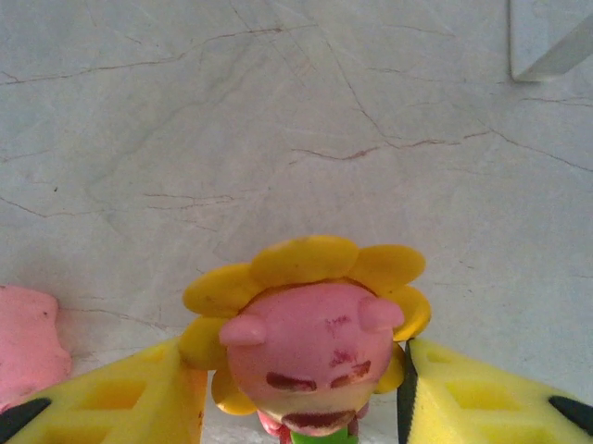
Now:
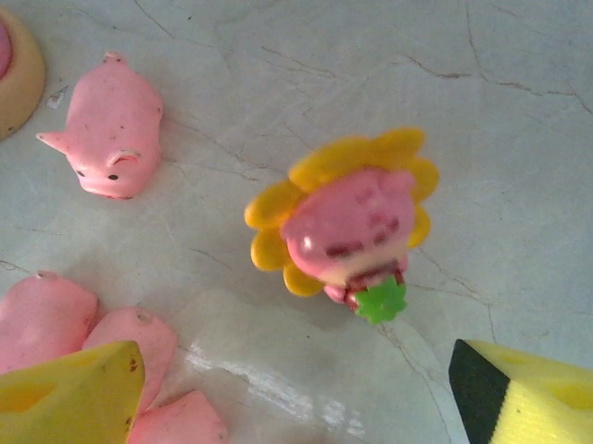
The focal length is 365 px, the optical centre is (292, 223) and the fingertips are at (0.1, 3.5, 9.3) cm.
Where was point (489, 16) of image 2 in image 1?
[373, 80]
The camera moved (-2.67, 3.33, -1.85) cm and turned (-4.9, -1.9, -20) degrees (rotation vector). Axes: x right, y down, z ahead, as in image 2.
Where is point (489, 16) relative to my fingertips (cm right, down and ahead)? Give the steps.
Match in image 1: (373, 80)
Lens distortion: small
Corrected for the turn = (373, 80) rotated by (4.9, 1.9, 20) degrees = (440, 82)
Disparity in y = 82 - 16 = 66 px
Pixels from centre = 82 - 223 = -141 px
Depth = (focal length * move down - pixels from centre * move ahead) / disparity = (365 * 3.33 - (-141) * (-1.85)) / 66 = (1215.45 - 260.85) / 66 = 954.6 / 66 = 14.5 cm
Right of the camera = (x - centre x) * depth / focal length = (489 - 292) * 14.5 / 365 = 7.8 cm
Down from the camera = (y - centre y) * depth / focal length = (16 - 223) * 14.5 / 365 = -8.2 cm
Offset = (right, down, depth) - fingertips = (7.8, -8.2, 14.5) - (0.1, 3.5, 9.3) = (7.7, -11.7, 5.2) cm
Between the fingers? no
